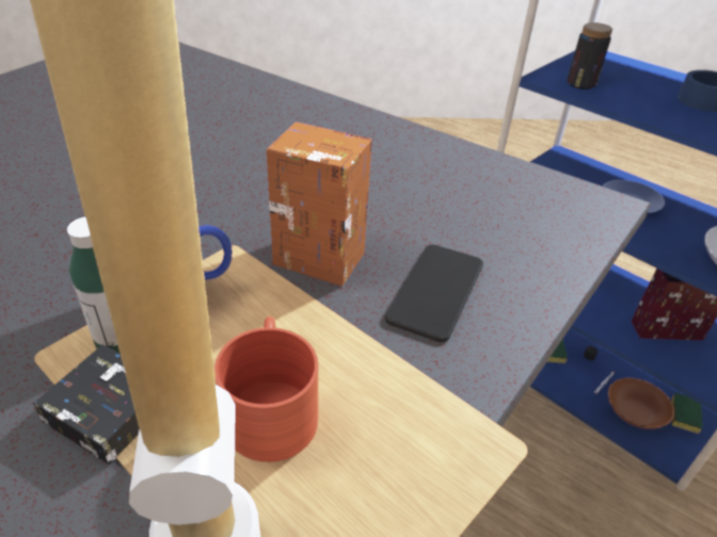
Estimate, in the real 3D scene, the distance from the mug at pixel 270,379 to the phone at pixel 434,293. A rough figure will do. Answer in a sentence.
The distance separating the mug at pixel 270,379 and the phone at pixel 434,293 is roughly 0.22 m.
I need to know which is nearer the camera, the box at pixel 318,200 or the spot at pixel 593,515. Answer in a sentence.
Between the box at pixel 318,200 and the spot at pixel 593,515, the one closer to the camera is the box at pixel 318,200.
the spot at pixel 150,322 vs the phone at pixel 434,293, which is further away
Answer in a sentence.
Checking the spot at pixel 150,322 against the phone at pixel 434,293, the farther from the camera turns out to be the phone at pixel 434,293.
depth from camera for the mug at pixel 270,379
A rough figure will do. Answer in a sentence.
From the lens, the mug at pixel 270,379 is about 0.58 m away.
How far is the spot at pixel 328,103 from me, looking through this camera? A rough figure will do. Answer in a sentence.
The spot at pixel 328,103 appears at a camera distance of 1.06 m.
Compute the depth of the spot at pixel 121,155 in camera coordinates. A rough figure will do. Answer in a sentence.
The distance from the camera to the spot at pixel 121,155 is 0.21 m.
